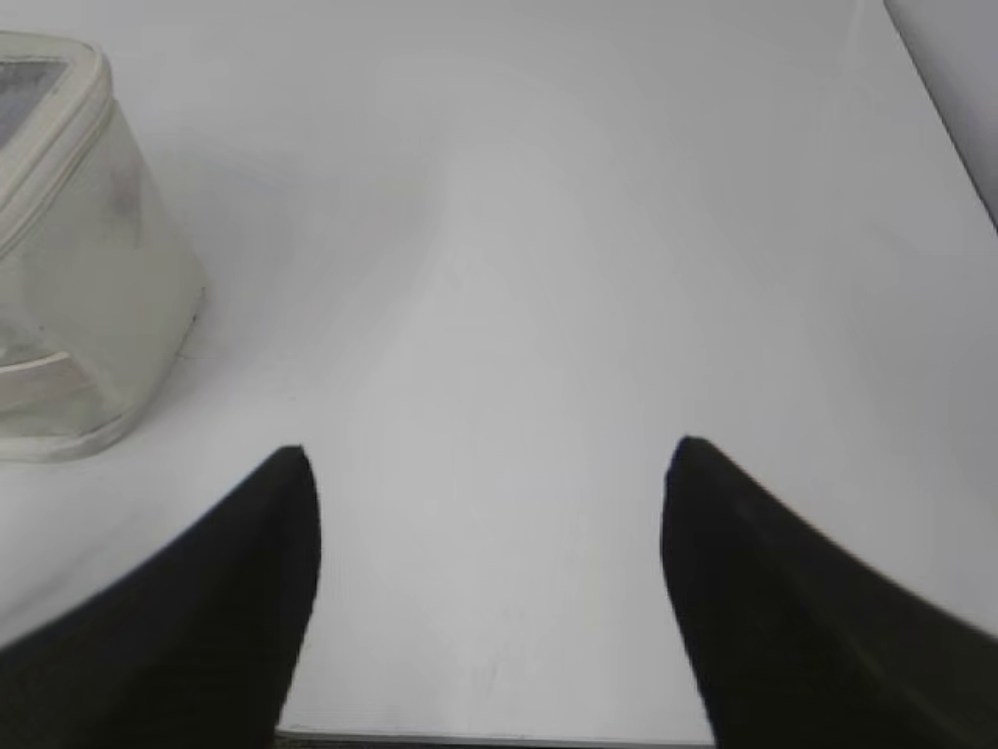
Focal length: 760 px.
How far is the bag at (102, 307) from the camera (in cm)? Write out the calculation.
Actual size: about 17.7 cm
Opposite edges: (102, 55), (102, 448)
Size in pixels = 448 - 55 = 393 px
Depth = focal length * actual size / size in pixels = 760 * 17.7 / 393 = 34.2 cm
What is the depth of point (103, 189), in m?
0.325
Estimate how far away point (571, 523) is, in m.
0.351
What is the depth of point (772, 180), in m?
0.486
